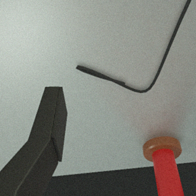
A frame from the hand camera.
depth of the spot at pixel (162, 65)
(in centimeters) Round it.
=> 37 centimeters
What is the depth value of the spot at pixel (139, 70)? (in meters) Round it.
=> 0.39 meters
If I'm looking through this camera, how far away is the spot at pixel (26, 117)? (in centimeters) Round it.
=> 48 centimeters
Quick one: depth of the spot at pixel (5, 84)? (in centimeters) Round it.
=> 41 centimeters
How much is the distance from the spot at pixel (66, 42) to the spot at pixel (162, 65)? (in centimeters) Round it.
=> 16 centimeters
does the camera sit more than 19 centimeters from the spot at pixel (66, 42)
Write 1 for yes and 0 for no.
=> 1
